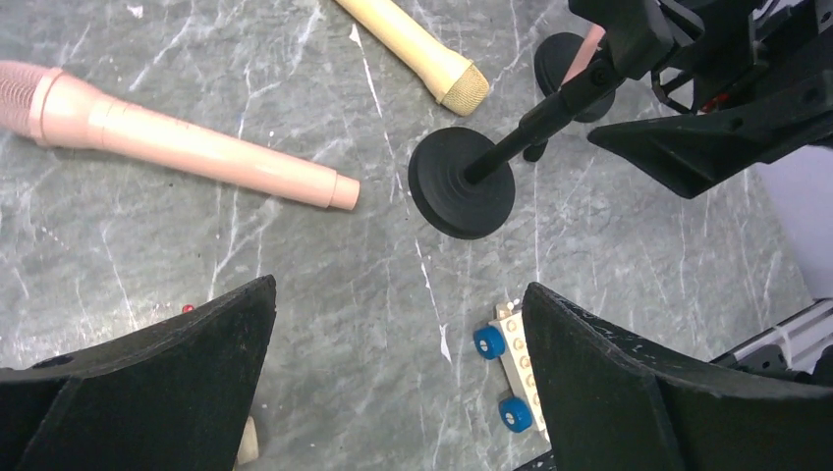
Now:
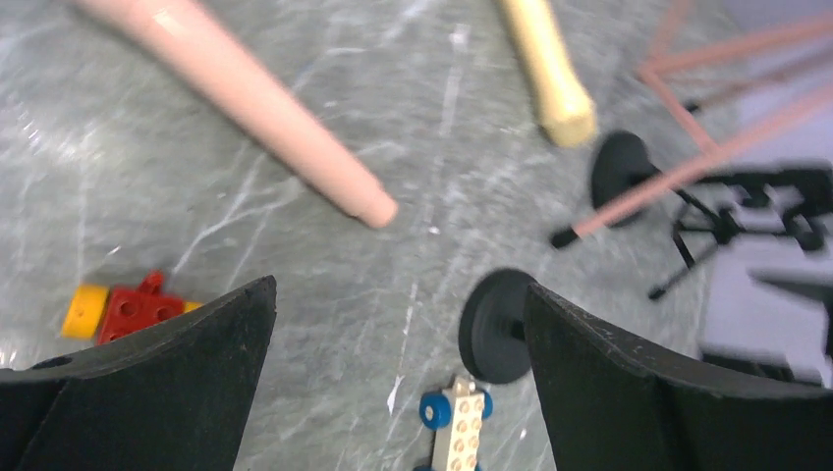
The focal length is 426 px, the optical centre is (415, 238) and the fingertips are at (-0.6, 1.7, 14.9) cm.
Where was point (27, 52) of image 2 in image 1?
[41, 195]
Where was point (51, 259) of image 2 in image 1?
[113, 330]
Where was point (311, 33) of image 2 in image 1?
[233, 89]
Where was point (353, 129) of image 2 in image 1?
[300, 143]
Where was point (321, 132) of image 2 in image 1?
[271, 155]
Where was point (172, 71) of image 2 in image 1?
[140, 161]
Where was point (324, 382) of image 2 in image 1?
[373, 353]
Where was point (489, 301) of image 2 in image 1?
[493, 230]
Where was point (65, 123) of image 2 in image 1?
[85, 231]
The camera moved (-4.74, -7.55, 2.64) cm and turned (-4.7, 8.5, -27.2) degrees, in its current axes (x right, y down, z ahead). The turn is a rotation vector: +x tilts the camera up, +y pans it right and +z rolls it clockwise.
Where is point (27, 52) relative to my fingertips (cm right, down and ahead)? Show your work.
Same point in image 1: (41, 195)
Lens distortion: small
With the camera's turn undone = (41, 195) rotated by (4.7, -8.5, 27.2) degrees = (-15, -65)
Parallax in y = -65 - 52 = -117 px
Pixels from centre = -65 - 238 = -303 px
Depth = (focal length · move down - pixels from centre · move ahead) / parallax = (426 · (-7.55) - (-303) · 2.64) / (-117) = (-3216.3 - (-799.92)) / (-117) = -2416.38 / (-117) = 20.7 cm
Right of the camera ≈ -19.1 cm
Down from the camera ≈ -9.1 cm
Offset = (right, down, depth) - fingertips = (-19.1, -9.1, 20.7) - (-0.6, 1.7, 14.9) = (-18.5, -10.8, 5.8) cm
Would the fingertips close on that exact spot? no
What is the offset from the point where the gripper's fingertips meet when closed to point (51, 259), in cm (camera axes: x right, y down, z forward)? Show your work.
Same point in image 1: (113, 330)
Lens distortion: small
With the camera's turn undone = (113, 330) rotated by (4.7, -8.5, 27.2) degrees = (6, 122)
Parallax in y = 122 - 259 = -137 px
Pixels from centre = 122 - 238 = -116 px
Depth = (focal length · move down - pixels from centre · move ahead) / parallax = (426 · (-7.55) - (-116) · 2.64) / (-137) = (-3216.3 - (-306.24)) / (-137) = -2910.06 / (-137) = 21.2 cm
Right of the camera ≈ -18.4 cm
Down from the camera ≈ 1.1 cm
Offset = (right, down, depth) - fingertips = (-18.4, 1.1, 21.2) - (-0.6, 1.7, 14.9) = (-17.8, -0.6, 6.3) cm
Would the fingertips close on that exact spot? no
